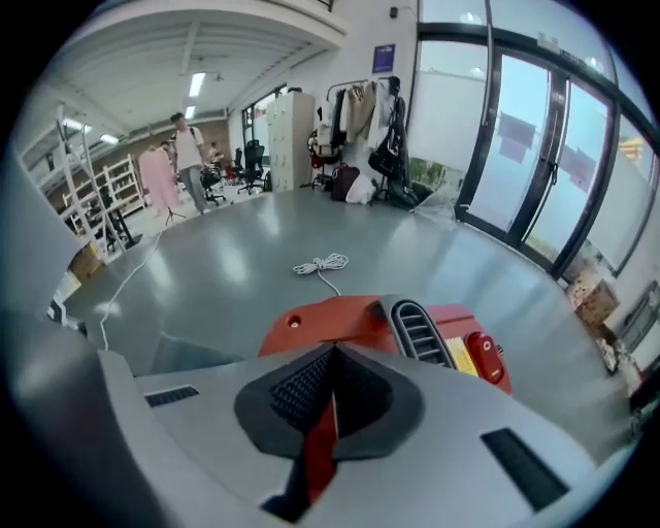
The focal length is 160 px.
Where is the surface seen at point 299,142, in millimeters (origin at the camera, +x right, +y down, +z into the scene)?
(-570, -2078, 2194)

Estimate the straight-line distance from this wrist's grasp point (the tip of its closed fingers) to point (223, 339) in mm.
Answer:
573

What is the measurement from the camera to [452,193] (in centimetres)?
165.3

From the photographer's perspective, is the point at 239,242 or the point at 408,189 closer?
the point at 239,242

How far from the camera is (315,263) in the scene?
799 mm

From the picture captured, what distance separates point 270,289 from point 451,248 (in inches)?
53.96

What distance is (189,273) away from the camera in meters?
0.70

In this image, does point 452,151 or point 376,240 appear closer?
point 376,240

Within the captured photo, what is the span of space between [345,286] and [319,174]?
7.997 ft

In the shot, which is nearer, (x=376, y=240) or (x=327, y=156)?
(x=376, y=240)

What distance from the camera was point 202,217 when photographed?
4.450ft

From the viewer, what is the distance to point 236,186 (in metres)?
3.71

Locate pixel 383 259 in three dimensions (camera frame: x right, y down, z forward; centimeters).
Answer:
(30.1, -3.9, 91.5)

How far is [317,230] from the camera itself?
1.15 meters

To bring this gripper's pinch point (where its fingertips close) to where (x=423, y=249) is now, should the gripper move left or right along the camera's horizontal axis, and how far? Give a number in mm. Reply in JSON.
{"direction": "right", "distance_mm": 671}

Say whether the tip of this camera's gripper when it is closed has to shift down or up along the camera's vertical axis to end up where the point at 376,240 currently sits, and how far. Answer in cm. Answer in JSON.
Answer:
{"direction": "up", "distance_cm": 23.2}

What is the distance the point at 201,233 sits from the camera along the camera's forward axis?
1.06m

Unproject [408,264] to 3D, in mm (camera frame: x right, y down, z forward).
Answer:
(460, -8, 893)

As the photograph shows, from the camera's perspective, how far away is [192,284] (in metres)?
0.65

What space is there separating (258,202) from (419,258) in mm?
1761

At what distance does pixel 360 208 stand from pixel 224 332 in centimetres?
157.7

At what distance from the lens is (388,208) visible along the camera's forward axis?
1.72 meters

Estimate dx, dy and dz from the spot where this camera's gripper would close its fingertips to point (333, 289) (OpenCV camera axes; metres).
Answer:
(0.008, 0.054, 0.598)

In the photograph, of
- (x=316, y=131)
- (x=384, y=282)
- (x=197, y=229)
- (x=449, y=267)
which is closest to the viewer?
(x=384, y=282)

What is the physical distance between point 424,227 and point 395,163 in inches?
31.25

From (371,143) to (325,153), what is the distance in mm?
797

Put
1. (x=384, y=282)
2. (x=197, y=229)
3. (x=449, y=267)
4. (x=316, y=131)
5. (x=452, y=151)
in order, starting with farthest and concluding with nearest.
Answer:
(x=316, y=131) > (x=452, y=151) > (x=197, y=229) > (x=449, y=267) > (x=384, y=282)
